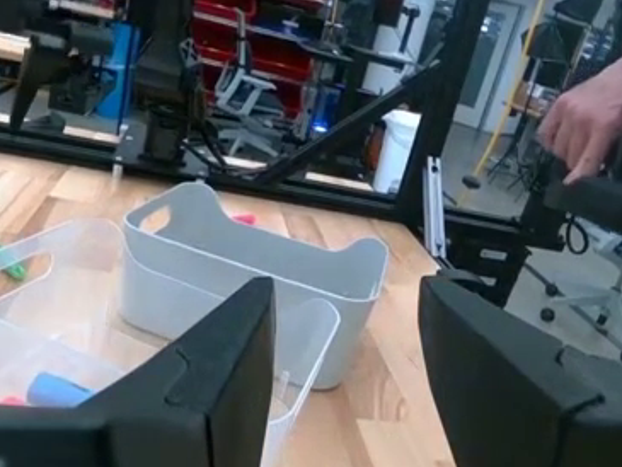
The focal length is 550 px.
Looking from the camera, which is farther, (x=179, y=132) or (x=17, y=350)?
(x=179, y=132)

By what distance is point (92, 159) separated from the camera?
2.353 feet

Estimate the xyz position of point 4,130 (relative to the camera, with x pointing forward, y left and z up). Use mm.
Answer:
(710, 405, 136)

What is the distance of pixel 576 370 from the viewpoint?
69 millimetres

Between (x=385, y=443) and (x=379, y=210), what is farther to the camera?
(x=379, y=210)

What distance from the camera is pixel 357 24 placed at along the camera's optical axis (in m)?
3.83

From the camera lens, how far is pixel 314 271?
50.5cm

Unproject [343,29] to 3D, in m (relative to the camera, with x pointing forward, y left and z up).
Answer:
(3.799, -0.224, 1.423)

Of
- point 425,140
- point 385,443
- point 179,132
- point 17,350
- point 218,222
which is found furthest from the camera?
point 425,140

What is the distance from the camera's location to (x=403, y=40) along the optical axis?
3927 mm

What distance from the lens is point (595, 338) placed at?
109.18 inches

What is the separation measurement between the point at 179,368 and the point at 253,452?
0.076 feet

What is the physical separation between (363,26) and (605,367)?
13.277ft

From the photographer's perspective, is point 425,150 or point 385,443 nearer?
point 385,443

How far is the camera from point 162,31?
0.65 m

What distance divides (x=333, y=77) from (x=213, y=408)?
12.684 ft

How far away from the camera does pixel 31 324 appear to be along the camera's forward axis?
0.39 meters

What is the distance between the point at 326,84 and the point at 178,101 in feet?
10.28

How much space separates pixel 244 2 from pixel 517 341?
4.26 meters

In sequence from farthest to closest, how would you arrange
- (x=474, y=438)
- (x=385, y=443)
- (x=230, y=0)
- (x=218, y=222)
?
1. (x=230, y=0)
2. (x=218, y=222)
3. (x=385, y=443)
4. (x=474, y=438)

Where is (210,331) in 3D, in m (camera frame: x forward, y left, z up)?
(0.080, 0.015, -0.014)

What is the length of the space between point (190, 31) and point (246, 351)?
664 millimetres

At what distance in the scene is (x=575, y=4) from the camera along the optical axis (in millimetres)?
4556
